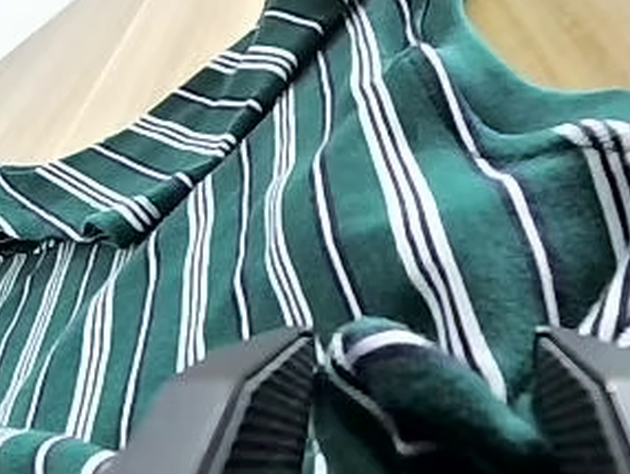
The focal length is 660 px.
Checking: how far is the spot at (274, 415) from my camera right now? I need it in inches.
3.1in.
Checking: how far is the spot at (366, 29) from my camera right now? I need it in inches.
9.6in.
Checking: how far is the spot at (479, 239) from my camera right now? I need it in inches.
4.9in.
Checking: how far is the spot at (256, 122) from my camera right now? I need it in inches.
10.3in.
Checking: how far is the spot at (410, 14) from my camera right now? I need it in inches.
9.0in.
